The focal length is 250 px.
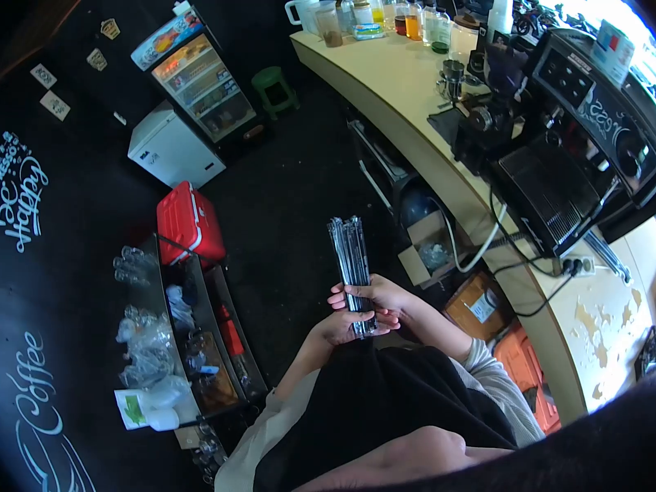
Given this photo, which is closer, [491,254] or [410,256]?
[491,254]

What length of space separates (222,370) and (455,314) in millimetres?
1262

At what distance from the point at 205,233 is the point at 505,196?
1.694 m

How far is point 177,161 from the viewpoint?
1810 mm

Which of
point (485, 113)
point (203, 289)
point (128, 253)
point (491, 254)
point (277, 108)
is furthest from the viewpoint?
point (277, 108)

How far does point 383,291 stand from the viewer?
1.387 ft

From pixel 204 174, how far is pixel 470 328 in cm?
238.9

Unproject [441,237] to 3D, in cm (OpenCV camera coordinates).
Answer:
(59.6, -4.9, 123.4)

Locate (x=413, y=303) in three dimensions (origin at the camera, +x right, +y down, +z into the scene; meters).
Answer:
(0.153, 0.102, 0.424)

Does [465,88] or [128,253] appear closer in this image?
[465,88]

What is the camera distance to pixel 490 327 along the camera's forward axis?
96.6 cm

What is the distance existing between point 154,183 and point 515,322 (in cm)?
323.0

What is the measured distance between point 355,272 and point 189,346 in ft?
3.767

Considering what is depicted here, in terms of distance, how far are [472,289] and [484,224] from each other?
56.2 centimetres

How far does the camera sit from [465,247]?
104.2cm

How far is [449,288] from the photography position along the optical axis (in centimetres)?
131.8

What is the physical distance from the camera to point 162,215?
162.8 cm

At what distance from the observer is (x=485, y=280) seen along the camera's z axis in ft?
3.392

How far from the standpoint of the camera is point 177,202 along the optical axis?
162.1 cm

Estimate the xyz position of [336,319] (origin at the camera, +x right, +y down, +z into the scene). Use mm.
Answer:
(16, 135, 447)

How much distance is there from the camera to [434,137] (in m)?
0.665

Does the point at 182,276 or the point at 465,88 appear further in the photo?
the point at 182,276

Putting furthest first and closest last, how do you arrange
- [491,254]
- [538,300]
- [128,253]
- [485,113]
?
[128,253], [491,254], [538,300], [485,113]
